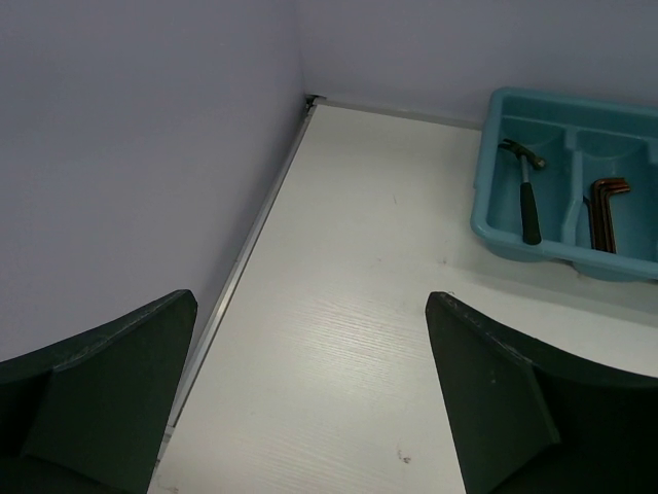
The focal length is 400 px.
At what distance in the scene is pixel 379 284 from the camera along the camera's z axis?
0.584 metres

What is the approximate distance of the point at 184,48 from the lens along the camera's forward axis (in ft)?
1.362

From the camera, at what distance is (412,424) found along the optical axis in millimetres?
487

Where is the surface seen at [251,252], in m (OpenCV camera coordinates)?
(-0.115, -0.002, 0.632)

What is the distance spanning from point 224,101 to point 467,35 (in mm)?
388

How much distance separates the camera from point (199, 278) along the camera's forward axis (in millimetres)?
555

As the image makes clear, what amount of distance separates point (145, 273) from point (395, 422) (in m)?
0.342

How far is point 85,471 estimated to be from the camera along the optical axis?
83 mm

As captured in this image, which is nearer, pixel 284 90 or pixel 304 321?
pixel 304 321

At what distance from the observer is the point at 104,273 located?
379 millimetres

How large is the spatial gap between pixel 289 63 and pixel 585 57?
1.499 feet

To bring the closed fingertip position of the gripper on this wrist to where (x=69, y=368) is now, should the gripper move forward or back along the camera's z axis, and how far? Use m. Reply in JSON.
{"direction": "back", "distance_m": 0.072}

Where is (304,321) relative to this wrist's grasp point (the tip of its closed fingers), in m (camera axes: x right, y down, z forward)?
(-0.022, 0.078, 0.415)

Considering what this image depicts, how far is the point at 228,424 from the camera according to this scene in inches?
19.80

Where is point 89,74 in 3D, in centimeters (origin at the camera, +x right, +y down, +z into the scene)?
(-18.6, -14.2, 31.4)

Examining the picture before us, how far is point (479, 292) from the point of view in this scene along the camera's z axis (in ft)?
1.857

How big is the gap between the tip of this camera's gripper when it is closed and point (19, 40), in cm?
27.0

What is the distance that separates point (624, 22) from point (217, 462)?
0.781 m

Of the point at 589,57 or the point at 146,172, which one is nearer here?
the point at 146,172

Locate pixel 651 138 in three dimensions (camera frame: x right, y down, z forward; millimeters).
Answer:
(507, -179, 616)

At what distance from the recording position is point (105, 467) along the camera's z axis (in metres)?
0.090

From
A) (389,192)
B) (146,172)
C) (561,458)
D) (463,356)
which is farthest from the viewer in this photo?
(389,192)

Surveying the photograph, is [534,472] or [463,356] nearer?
[534,472]

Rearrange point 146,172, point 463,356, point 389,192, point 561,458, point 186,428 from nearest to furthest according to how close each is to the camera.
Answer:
point 561,458 → point 463,356 → point 146,172 → point 186,428 → point 389,192

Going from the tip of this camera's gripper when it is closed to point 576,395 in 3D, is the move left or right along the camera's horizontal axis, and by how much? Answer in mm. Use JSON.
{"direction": "right", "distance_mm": 44}

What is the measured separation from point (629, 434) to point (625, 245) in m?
0.649

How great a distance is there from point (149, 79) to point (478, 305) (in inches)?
18.99
